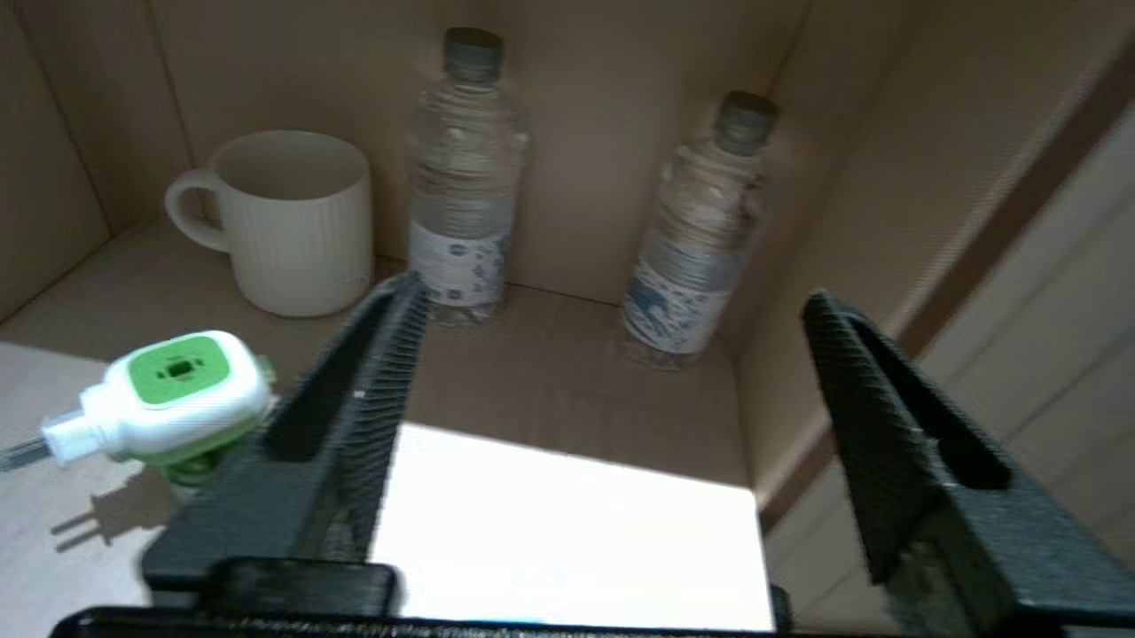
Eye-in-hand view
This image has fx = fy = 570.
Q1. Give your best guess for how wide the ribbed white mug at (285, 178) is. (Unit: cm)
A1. ~13.1 centimeters

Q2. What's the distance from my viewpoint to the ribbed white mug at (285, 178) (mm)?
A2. ~409 millimeters

